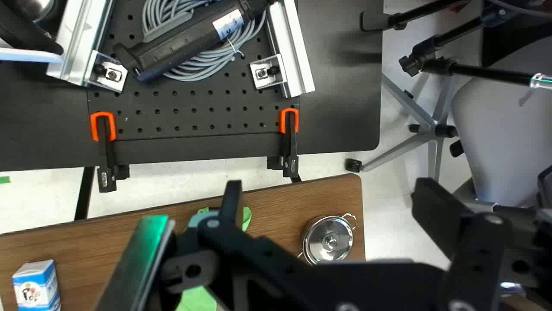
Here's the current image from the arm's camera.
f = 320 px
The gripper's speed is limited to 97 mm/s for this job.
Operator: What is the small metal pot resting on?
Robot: The pot is resting on a brown wooden surface.
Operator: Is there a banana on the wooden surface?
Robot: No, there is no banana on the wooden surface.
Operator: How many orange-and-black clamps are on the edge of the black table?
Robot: Two clamps
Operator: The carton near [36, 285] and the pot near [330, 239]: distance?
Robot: It comes to 0.455 metres.
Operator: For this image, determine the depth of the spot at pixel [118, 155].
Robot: The spot at pixel [118, 155] sits about 0.453 metres away.
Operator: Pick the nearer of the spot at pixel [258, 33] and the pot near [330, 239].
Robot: It looks like the spot at pixel [258, 33] is nearer.
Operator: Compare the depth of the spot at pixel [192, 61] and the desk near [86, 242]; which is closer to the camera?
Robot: The spot at pixel [192, 61] is nearer the lens.
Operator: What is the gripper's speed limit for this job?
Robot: The gripper's speed limit is 97 mm/s.
